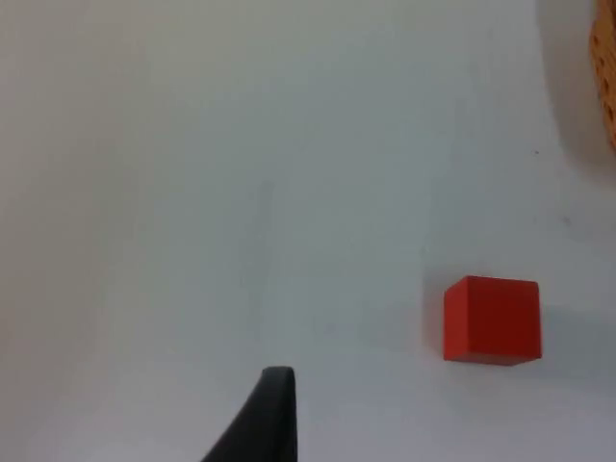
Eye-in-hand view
Between the surface at x=546, y=65 and the cube located at x=491, y=320, the one that lies farther from the camera is the surface at x=546, y=65.
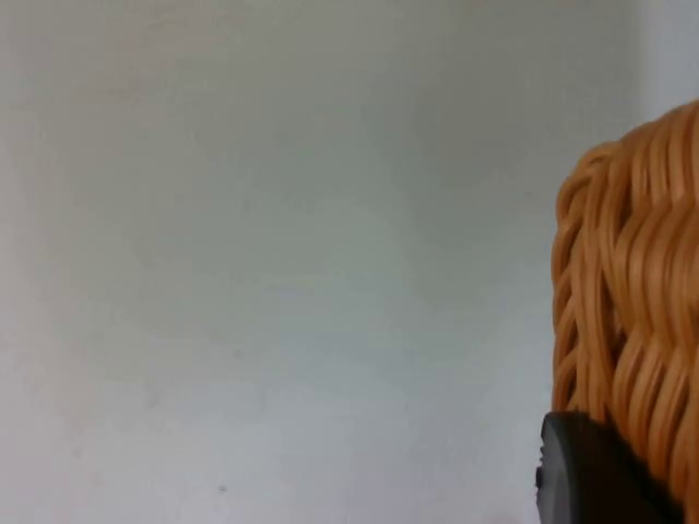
Between the surface at x=414, y=149 and the surface at x=140, y=127, the one that lies farther from the camera is the surface at x=414, y=149.
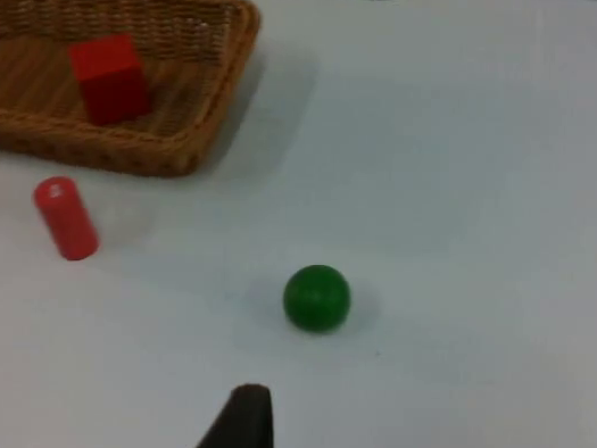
Between the surface at x=135, y=191 and the surface at x=356, y=420, the one that lies farther from the camera is the surface at x=135, y=191.
